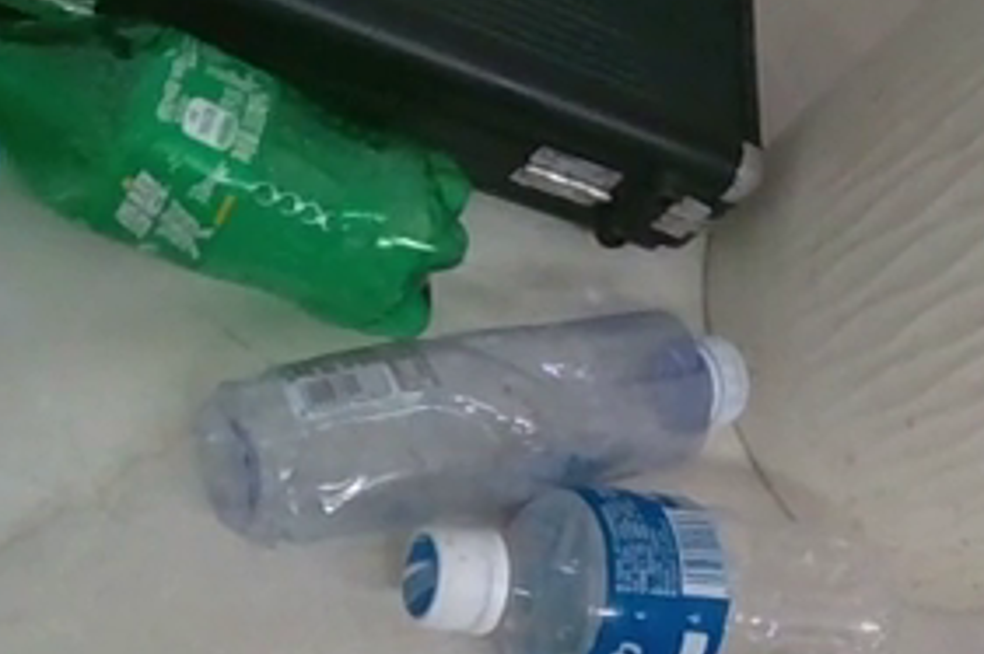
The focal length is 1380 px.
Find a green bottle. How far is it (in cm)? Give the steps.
Position in the image: (145, 134)
Edges: (127, 244), (204, 44)
Span in pixels = sqrt((204 - 127)^2 + (244 - 44)^2) = 214 px
Actual span ≈ 5.8 cm
Depth = focal length * actual span / span in pixels = 1380 * 5.8 / 214 = 37.4 cm
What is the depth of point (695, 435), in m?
0.46
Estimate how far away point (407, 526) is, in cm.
40.3
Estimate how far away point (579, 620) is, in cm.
39.5
